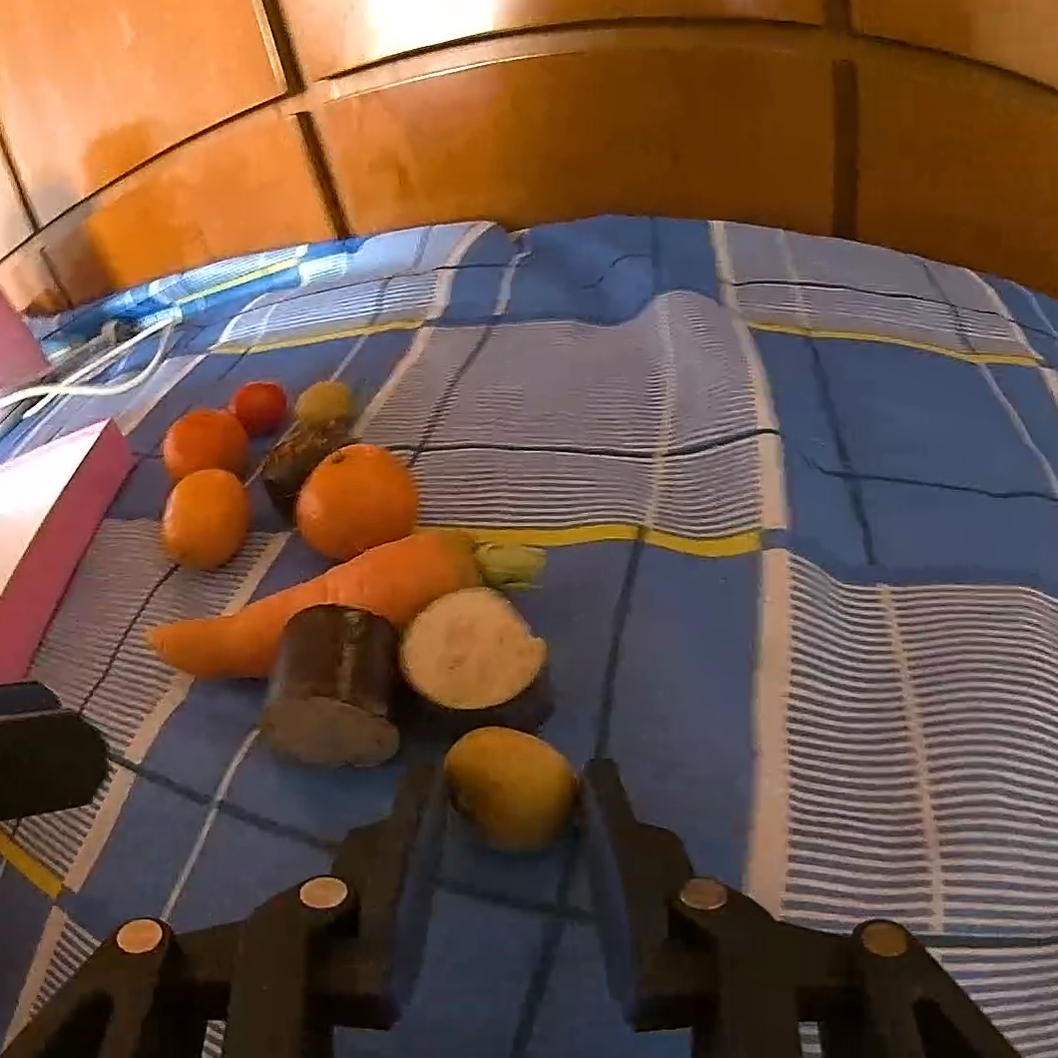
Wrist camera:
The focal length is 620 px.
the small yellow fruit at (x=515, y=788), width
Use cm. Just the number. 2.8
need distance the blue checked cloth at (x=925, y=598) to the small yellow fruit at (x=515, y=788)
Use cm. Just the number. 13.0
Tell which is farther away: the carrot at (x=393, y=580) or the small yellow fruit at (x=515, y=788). carrot
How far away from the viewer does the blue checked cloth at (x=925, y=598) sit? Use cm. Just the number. 14.9
